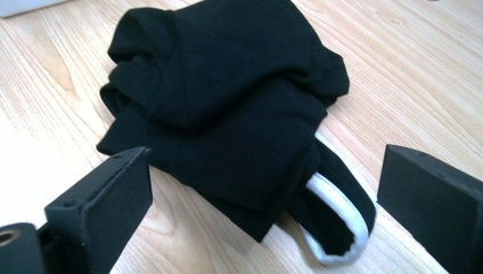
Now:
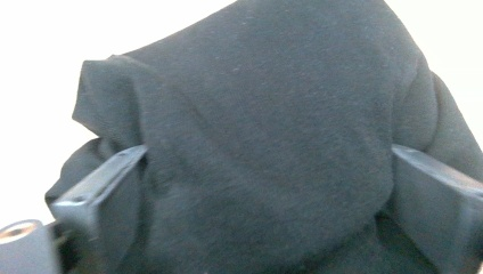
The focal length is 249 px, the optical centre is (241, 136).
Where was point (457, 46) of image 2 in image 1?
[337, 37]
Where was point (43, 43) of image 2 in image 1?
[70, 11]
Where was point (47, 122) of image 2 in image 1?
[81, 60]
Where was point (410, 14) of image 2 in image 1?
[313, 18]
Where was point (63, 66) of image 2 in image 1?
[87, 27]
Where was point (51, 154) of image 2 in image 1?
[88, 79]
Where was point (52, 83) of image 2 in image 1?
[81, 37]
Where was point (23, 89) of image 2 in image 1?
[59, 39]
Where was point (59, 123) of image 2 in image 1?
[91, 61]
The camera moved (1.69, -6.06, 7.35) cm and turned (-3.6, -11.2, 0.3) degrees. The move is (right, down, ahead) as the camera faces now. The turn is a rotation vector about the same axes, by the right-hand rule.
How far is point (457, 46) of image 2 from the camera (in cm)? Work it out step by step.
Same point in image 1: (337, 37)
Lens distortion: small
Without the rotation = (337, 37) rotated by (3.6, 11.2, -0.3) degrees = (402, 6)
Disparity in x = 402 - 457 = -55 px
Pixels from centre = 402 - 241 = 161 px
Depth = (focal length × move right - pixels from centre × move ahead) / disparity = (249 × 1.69 - 161 × 7.35) / (-55) = (420.81 - 1183.35) / (-55) = -762.54 / (-55) = 13.9 cm
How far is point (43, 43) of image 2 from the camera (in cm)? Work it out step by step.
Same point in image 1: (70, 11)
Lens distortion: small
Without the rotation = (70, 11) rotated by (3.6, 11.2, -0.3) degrees = (129, 6)
Disparity in x = 129 - 43 = 86 px
Pixels from centre = 129 - 241 = -112 px
Depth = (focal length × move right - pixels from centre × move ahead) / disparity = (249 × 1.69 - (-112) × 7.35) / 86 = (420.81 - (-823.2)) / 86 = 1244.01 / 86 = 14.5 cm
